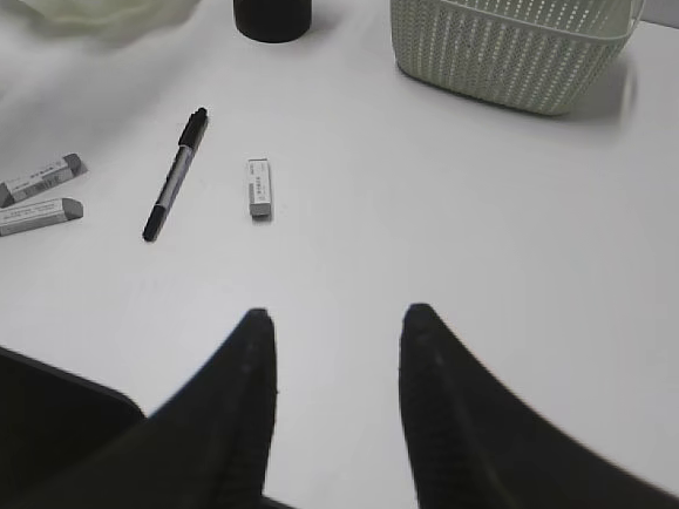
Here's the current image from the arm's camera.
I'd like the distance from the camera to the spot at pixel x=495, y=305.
38.1 centimeters
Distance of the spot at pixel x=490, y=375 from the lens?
9.2 centimeters
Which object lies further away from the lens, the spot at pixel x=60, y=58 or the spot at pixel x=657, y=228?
The spot at pixel x=60, y=58
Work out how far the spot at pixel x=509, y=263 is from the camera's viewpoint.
40.1 centimeters
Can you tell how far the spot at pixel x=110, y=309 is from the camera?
36.9 centimeters
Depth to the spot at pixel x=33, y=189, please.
41.5 centimeters
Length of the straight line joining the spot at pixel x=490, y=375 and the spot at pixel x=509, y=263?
32.3 centimeters
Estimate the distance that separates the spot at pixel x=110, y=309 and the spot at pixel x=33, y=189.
11.8 centimeters
